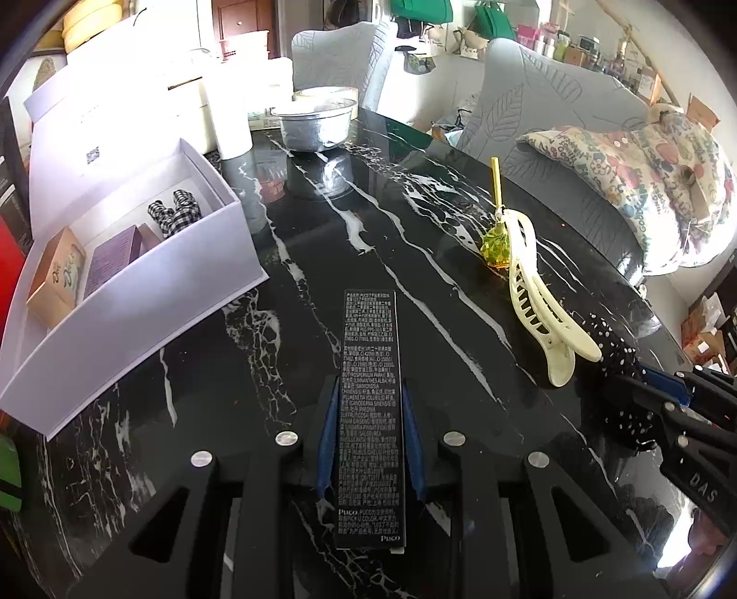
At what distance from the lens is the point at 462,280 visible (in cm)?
17.3

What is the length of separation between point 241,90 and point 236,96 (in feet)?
0.04

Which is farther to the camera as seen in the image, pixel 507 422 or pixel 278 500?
pixel 507 422

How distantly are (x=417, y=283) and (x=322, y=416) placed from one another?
10.5cm

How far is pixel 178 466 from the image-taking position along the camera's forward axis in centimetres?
10.0

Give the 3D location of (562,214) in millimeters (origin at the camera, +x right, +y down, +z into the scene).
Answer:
(300, -149, 340)

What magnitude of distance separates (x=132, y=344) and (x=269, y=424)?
95mm

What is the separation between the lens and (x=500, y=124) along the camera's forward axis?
377 mm

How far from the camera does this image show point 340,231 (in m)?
0.20

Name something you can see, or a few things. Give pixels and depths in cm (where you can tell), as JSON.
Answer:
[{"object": "black marble table", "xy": [300, 277], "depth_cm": 17.1}, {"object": "green-yellow ornament", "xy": [496, 240], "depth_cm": 16.1}, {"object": "open white box", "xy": [138, 304], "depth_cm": 11.2}, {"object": "foil bowl", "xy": [316, 122], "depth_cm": 23.9}, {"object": "patterned cushion", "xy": [645, 184]}, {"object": "checked scrunchie", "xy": [173, 212]}]

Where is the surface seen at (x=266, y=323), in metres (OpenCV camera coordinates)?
(-0.056, 0.006, 0.151)

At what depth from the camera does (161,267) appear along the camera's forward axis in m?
0.11

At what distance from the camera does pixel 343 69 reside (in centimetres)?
47.7

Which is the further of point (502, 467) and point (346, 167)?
point (346, 167)

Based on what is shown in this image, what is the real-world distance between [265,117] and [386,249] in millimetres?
338

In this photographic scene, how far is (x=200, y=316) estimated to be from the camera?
0.15 meters

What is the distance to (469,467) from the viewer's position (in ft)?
0.21

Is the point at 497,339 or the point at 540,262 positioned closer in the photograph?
the point at 497,339
